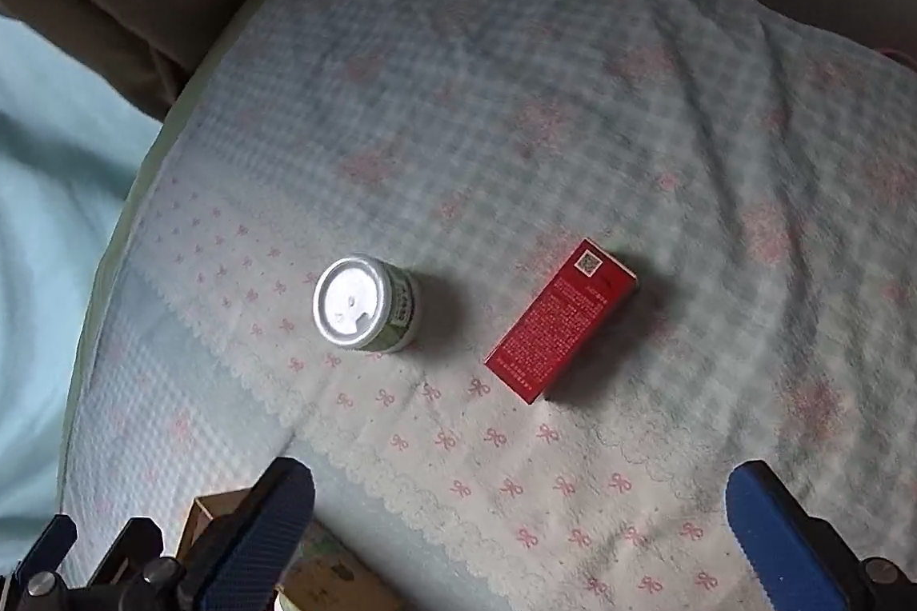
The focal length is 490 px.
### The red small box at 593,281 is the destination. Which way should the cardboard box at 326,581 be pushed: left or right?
Right

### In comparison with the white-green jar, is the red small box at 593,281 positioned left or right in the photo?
Right

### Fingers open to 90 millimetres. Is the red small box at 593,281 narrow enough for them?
Yes

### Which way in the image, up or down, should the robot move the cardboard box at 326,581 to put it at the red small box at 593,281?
Up

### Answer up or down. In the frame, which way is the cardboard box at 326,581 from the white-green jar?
Down

